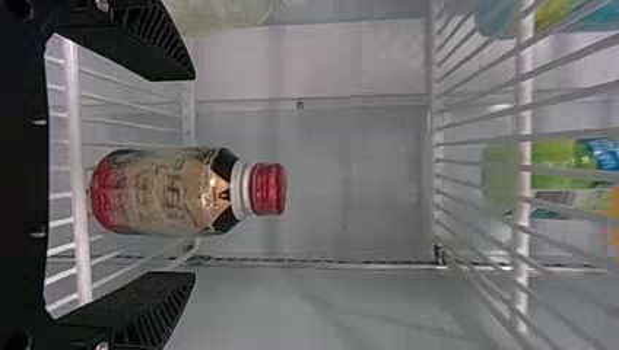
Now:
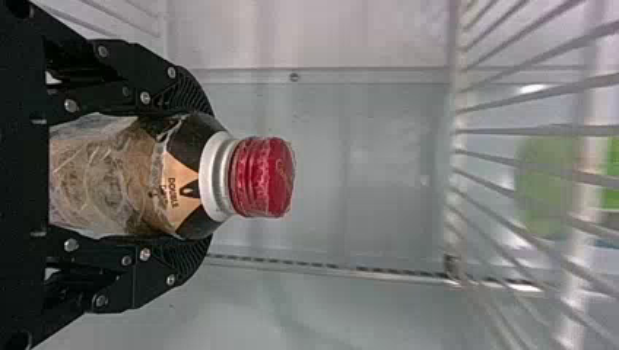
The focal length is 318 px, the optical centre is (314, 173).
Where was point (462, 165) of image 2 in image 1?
[443, 171]
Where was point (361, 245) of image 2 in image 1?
[363, 244]
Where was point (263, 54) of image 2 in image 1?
[273, 87]
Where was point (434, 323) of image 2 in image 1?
[431, 295]
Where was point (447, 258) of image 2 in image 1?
[436, 248]
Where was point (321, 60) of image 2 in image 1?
[324, 90]
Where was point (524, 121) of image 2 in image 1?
[489, 134]
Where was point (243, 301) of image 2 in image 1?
[273, 290]
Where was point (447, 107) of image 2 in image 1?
[427, 125]
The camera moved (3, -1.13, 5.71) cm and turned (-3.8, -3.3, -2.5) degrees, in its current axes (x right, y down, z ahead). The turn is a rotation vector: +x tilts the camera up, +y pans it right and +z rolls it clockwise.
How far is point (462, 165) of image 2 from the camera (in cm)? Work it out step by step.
Match in image 1: (443, 171)
Lens distortion: small
With the camera's turn undone = (443, 171) rotated by (3.8, 3.3, 2.5) degrees = (466, 156)
Disparity in y = 156 - 165 = -9 px, too small to triangulate
Estimated depth ≈ 26.8 cm
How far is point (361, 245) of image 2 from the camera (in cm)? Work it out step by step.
Match in image 1: (363, 244)
Lens distortion: small
With the camera's turn undone = (363, 244) rotated by (3.8, 3.3, 2.5) degrees = (378, 225)
Disparity in y = 225 - 245 = -20 px
Pixels from centre = 225 - 173 = 52 px
Depth = (focal length × move down - pixels from centre × move ahead) / disparity = (318 × (-1.13) - 52 × 5.71) / (-20) = (-359.34 - 296.92) / (-20) = -656.26 / (-20) = 32.8 cm
